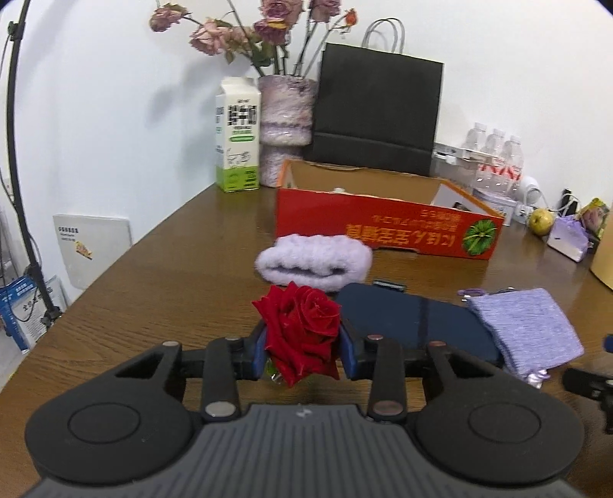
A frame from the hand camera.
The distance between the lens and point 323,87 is fifty centimetres.
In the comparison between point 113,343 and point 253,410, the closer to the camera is point 253,410.
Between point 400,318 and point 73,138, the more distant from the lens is point 73,138.
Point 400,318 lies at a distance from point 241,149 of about forty-five centimetres.
